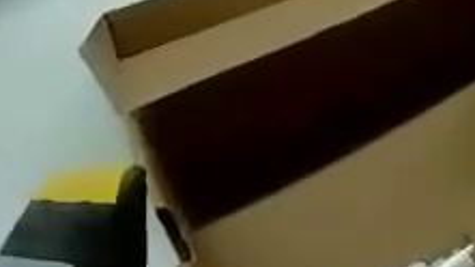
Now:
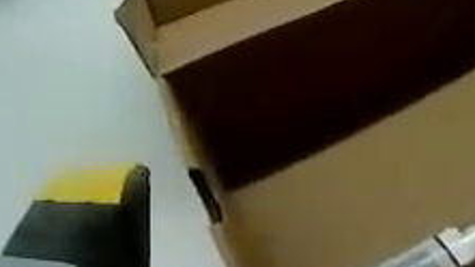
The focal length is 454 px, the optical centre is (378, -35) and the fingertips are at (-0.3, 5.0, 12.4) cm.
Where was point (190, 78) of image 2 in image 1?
[155, 115]
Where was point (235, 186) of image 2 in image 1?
[202, 223]
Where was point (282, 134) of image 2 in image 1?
[248, 171]
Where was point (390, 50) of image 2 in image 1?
[354, 86]
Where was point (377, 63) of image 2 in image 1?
[341, 99]
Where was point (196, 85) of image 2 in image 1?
[161, 122]
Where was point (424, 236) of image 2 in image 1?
out of view
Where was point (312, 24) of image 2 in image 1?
[277, 61]
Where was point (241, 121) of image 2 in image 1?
[208, 158]
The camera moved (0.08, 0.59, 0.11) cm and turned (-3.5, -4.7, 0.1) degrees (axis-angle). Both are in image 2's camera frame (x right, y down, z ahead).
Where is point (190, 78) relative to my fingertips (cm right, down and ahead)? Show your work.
Match in image 1: (155, 115)
Lens distortion: too large to triangulate
Estimated depth ≈ 21.8 cm
Right of the camera ≈ -9.8 cm
Down from the camera ≈ 5.9 cm
Offset = (right, down, depth) - fingertips = (-9.8, 5.9, 21.8) - (-0.3, 5.0, 12.4) = (-9.5, 0.9, 9.4) cm
Is that point where the fingertips would close? no
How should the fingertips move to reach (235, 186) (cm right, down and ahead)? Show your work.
Match in image 1: (202, 223)
Lens distortion: too large to triangulate
Estimated depth ≈ 24.6 cm
Right of the camera ≈ -8.8 cm
Down from the camera ≈ 13.6 cm
Offset = (right, down, depth) - fingertips = (-8.8, 13.6, 24.6) - (-0.3, 5.0, 12.4) = (-8.5, 8.6, 12.2) cm
Is that point where the fingertips would close? no
